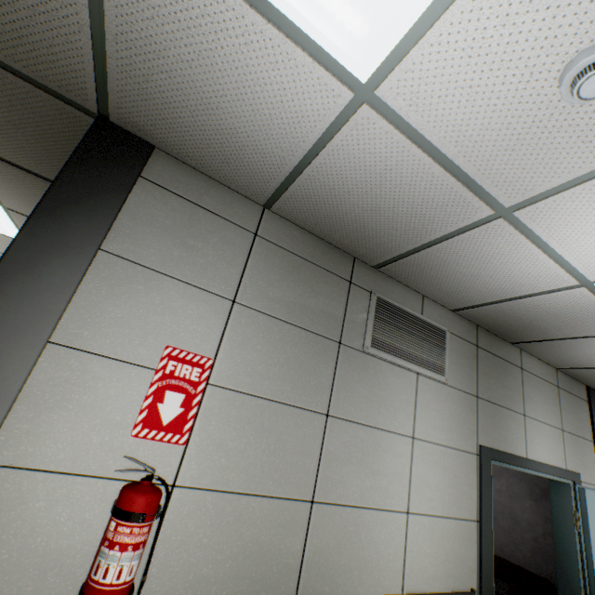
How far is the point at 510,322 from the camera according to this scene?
9.06 ft

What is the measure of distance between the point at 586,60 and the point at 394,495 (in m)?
2.40

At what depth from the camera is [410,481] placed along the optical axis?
7.06ft

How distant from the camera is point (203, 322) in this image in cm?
167

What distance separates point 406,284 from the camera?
2561mm

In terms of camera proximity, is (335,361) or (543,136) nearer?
(543,136)

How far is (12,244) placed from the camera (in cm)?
131

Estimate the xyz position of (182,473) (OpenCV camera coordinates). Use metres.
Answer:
(-0.56, 0.86, 1.46)

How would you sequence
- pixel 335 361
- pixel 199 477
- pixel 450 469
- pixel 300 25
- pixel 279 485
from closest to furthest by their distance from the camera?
pixel 300 25, pixel 199 477, pixel 279 485, pixel 335 361, pixel 450 469

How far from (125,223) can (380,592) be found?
2.66 m

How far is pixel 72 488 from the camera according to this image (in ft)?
4.10

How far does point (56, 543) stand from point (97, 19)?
82.6 inches

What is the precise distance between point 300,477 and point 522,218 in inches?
75.5

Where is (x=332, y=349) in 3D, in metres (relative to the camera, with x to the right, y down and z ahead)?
(0.24, 0.36, 2.07)

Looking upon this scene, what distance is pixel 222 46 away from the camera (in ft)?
3.82

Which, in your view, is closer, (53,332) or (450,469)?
(53,332)

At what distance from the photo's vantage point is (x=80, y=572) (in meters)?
1.21

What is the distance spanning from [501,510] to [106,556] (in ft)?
17.3

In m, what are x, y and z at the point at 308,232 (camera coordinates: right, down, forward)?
(0.08, -0.48, 2.19)

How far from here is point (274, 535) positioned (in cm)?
161

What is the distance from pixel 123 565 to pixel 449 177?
7.14 feet

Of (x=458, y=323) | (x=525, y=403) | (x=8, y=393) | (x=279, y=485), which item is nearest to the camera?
(x=8, y=393)

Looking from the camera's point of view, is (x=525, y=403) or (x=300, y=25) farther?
(x=525, y=403)
